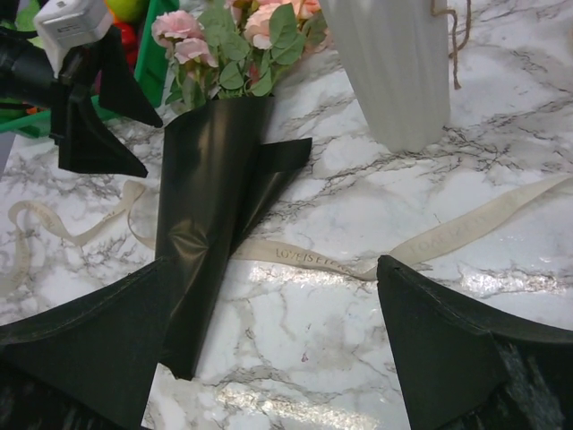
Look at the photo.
Zoomed in at the bottom of this image and scrolling up, which of the cream ribbon near (446, 237) or the vase near (390, 42) comes into view first?

The cream ribbon

If a depth map placed the cream ribbon near (446, 237) at the distance where the vase near (390, 42) really is, would the mapped distance for the cream ribbon near (446, 237) be too low or too high?

Too low

Of the left or right border of the picture, which does the cream ribbon near (446, 237) sit away from?

Left

When the gripper slides sideways to push the cream ribbon near (446, 237), which side of the gripper leads, right or left, from the camera's view?

Right

